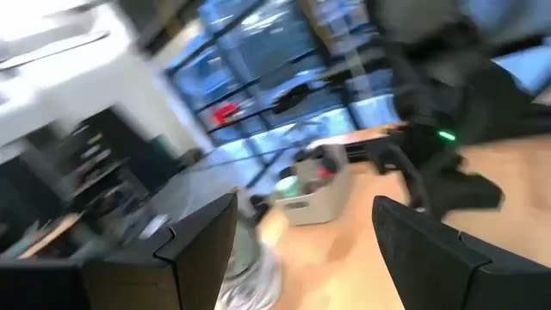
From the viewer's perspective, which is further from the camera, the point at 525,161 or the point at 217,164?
the point at 217,164

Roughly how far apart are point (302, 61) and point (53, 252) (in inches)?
129.95

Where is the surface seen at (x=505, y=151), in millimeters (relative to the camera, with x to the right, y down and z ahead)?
(399, -12, 483)

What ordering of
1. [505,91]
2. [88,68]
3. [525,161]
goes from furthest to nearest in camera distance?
[88,68] > [525,161] > [505,91]

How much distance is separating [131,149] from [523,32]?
453.6cm

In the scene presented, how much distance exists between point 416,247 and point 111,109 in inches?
184.88

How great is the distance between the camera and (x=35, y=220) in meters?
2.79

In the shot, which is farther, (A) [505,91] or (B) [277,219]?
(B) [277,219]

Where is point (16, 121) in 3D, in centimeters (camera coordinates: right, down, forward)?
(-311.6, -42.8, 329.2)

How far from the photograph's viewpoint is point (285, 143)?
376.8 centimetres

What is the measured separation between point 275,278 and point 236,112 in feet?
8.06

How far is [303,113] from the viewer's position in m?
3.77

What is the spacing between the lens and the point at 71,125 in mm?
3652

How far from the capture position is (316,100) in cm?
360.8

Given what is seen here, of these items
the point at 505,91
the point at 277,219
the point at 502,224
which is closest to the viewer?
the point at 505,91

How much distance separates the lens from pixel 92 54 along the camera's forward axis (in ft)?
12.50

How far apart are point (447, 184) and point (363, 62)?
837 mm

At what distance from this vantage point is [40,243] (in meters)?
2.30

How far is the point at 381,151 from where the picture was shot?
1.116 ft

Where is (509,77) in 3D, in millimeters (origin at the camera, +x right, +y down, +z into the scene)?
(197, -68, 235)

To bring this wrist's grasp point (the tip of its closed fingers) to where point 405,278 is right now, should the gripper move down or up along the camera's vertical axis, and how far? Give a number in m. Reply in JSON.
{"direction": "down", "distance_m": 0.017}

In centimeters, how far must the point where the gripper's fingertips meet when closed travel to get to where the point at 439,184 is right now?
24.8

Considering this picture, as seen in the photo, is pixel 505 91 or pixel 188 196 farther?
pixel 188 196

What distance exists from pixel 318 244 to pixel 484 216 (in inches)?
10.62

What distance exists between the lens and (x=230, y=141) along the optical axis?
494.8 cm

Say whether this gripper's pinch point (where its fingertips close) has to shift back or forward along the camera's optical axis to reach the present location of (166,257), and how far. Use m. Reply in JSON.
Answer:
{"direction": "back", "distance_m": 0.051}

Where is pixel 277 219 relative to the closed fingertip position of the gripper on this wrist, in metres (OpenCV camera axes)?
(-0.011, 0.131, 0.573)
